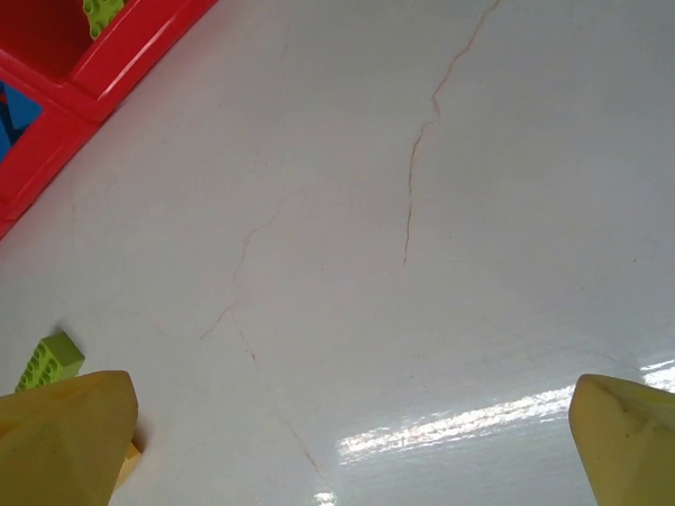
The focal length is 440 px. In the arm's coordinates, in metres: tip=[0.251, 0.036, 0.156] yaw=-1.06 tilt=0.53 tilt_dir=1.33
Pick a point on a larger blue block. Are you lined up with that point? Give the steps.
Larger blue block: pixel (24, 110)
Spot straight below the gripper: (462, 274)
Error right in the image ~ -0.287 m
Error up in the image ~ 0.095 m
Image right, in the arm's axes = (cos(yaw), sin(yaw)) = (cos(-1.06), sin(-1.06)) = (0.489, -0.872)
Image up, in the arm's axes = (-sin(yaw), cos(yaw)) = (0.872, 0.489)
Move = error right * image right + error up * image up = -0.287 * (0.489, -0.872) + 0.095 * (0.872, 0.489) = (-0.058, 0.297) m
Target = tip + move = (0.251, 0.036) + (-0.058, 0.297) = (0.193, 0.333) m
Distance to move = sqrt((-0.058)**2 + 0.297**2) = 0.303 m
Lined up (within 0.02 m)? 0.303 >= 0.02, so no
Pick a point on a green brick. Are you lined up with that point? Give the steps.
Green brick: pixel (55, 360)
Spot straight below the gripper: (462, 274)
Error right in the image ~ -0.303 m
Error up in the image ~ -0.091 m
Image right, in the arm's axes = (cos(yaw), sin(yaw)) = (cos(-1.06), sin(-1.06)) = (0.489, -0.872)
Image up, in the arm's axes = (-sin(yaw), cos(yaw)) = (0.872, 0.489)
Move = error right * image right + error up * image up = -0.303 * (0.489, -0.872) + (-0.091) * (0.872, 0.489) = (-0.228, 0.220) m
Target = tip + move = (0.251, 0.036) + (-0.228, 0.220) = (0.023, 0.256) m
Distance to move = sqrt((-0.228)**2 + 0.220**2) = 0.317 m
Lined up (within 0.02 m)? 0.317 >= 0.02, so no
